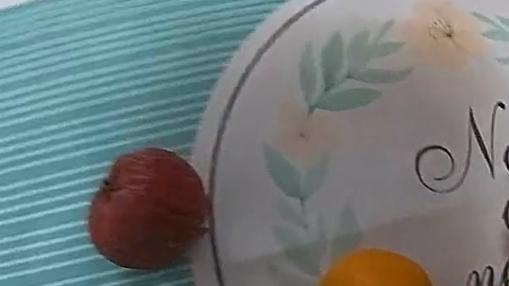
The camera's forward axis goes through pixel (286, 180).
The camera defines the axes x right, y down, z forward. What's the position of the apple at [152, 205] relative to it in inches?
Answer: (-1.3, 0.2, 5.2)
